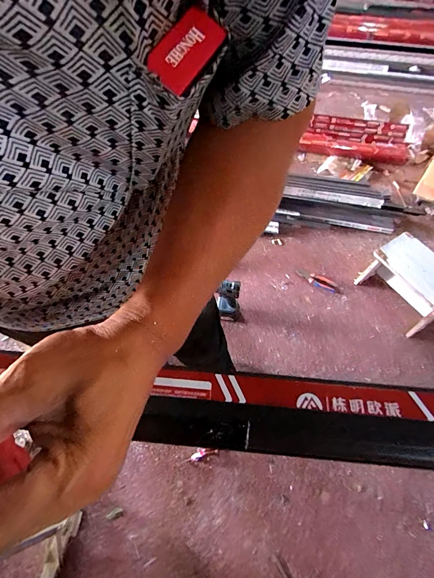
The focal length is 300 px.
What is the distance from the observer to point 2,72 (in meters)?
0.133

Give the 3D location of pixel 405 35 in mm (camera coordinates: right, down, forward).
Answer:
(1128, -1513, 1773)

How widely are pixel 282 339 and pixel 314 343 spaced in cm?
13.2

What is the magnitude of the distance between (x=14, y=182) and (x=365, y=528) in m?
1.223

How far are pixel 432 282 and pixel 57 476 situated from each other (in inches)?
49.89

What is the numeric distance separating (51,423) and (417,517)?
47.52 inches

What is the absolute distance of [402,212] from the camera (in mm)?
1485

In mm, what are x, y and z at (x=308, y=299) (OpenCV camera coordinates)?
(400, 46, 1298)

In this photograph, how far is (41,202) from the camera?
20.7 cm

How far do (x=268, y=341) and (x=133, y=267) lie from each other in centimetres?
94.5

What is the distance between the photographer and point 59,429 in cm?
14.9

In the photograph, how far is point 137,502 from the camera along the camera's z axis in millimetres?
959

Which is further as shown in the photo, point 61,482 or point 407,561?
point 407,561

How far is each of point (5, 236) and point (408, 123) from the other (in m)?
1.990

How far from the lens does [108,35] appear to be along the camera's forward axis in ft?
0.430

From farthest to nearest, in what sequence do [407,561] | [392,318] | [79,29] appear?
[392,318]
[407,561]
[79,29]

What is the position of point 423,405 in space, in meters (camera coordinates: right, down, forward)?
(0.180, 0.101, 0.259)

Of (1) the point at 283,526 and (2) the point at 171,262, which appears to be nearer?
(2) the point at 171,262

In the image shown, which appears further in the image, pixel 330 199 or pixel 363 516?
pixel 330 199

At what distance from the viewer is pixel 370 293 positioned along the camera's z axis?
1.301 m

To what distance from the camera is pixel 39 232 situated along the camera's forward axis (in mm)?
220

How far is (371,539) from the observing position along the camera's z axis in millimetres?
893

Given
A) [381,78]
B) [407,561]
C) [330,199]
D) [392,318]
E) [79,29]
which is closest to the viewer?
[79,29]
